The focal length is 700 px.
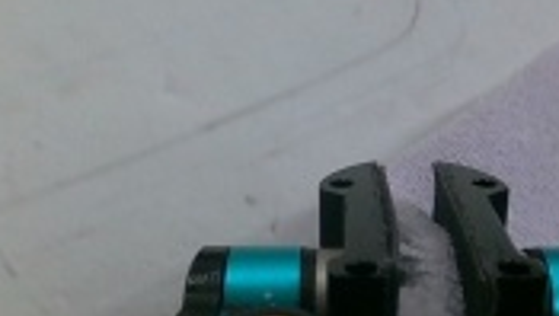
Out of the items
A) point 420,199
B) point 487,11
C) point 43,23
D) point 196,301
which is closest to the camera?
point 196,301

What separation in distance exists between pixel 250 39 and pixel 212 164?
36 mm

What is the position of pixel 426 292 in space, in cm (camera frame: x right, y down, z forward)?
(2.0, 1.8, 9.2)

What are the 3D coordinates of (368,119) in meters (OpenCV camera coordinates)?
(0.020, -0.008, 0.152)

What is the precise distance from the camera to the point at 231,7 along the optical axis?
0.537 ft

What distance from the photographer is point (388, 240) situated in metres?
0.085

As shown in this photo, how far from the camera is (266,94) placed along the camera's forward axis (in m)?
0.151

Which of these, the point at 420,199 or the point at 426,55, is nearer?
the point at 420,199

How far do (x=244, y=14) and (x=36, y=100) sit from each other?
5.1 cm

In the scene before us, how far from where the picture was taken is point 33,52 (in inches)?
5.72

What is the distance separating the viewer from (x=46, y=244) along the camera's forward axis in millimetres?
122

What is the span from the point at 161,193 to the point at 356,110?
0.047m

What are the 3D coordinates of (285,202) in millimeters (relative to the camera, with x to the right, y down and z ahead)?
(2, 9, 136)

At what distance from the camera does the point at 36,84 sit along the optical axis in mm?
141

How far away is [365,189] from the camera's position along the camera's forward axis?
9.6cm

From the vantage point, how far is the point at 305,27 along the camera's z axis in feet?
0.540

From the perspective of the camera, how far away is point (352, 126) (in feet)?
0.493

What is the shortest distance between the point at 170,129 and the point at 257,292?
0.212ft

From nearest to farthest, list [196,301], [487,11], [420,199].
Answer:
[196,301] < [420,199] < [487,11]

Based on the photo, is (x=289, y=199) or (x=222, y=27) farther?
(x=222, y=27)

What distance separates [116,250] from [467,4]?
11.3cm

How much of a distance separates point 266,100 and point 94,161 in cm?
3.8
